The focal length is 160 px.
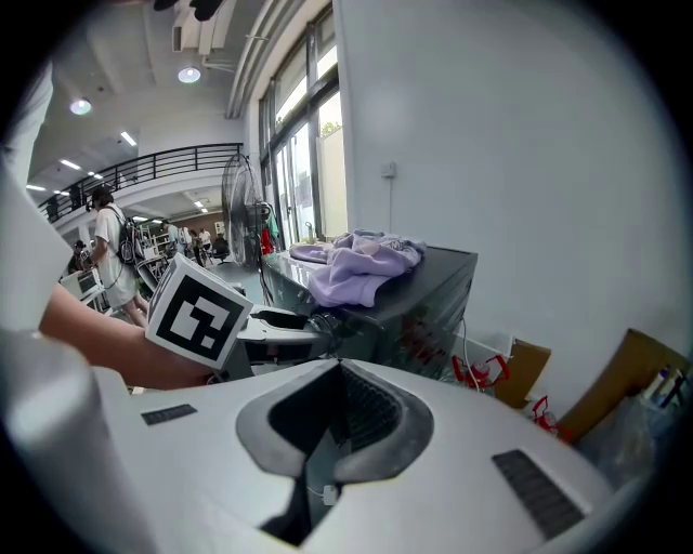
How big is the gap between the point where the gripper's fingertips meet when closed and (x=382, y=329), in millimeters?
71

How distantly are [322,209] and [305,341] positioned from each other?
207.0cm

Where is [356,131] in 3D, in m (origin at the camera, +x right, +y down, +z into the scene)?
(0.074, -1.006, 0.890)

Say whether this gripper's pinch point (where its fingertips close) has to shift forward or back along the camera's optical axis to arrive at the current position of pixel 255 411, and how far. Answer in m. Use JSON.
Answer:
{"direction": "back", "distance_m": 0.057}

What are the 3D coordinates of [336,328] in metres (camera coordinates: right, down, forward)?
(-0.013, 0.067, 0.214)

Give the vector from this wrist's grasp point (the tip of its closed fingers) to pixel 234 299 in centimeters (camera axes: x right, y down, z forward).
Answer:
(-7.9, -3.7, 0.5)

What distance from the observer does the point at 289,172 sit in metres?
2.361

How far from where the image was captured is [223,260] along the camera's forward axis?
465.1cm

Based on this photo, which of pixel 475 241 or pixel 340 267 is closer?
pixel 340 267

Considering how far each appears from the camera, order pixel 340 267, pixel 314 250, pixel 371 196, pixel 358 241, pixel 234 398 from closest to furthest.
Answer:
pixel 234 398
pixel 340 267
pixel 358 241
pixel 314 250
pixel 371 196

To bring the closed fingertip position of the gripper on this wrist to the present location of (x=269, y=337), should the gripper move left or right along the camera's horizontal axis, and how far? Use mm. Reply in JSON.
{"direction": "left", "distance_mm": 66}

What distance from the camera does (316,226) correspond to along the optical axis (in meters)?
2.136

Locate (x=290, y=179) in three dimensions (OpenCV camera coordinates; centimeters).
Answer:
(-91.1, -164.9, 237.9)

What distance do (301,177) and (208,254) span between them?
14.211 feet

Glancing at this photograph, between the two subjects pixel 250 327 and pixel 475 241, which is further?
pixel 475 241

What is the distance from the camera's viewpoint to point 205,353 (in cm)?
9.5

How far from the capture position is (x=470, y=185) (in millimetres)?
554

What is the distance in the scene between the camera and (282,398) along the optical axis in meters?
0.061

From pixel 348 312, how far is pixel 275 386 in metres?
0.127

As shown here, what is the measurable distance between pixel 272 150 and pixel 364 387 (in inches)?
152.48

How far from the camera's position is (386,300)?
0.204 meters

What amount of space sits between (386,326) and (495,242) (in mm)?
742

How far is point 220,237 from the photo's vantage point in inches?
177.23

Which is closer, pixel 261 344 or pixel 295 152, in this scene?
pixel 261 344

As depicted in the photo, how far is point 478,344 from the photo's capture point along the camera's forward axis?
533mm

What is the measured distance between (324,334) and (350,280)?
0.248 ft

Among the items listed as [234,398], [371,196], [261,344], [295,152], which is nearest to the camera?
[234,398]
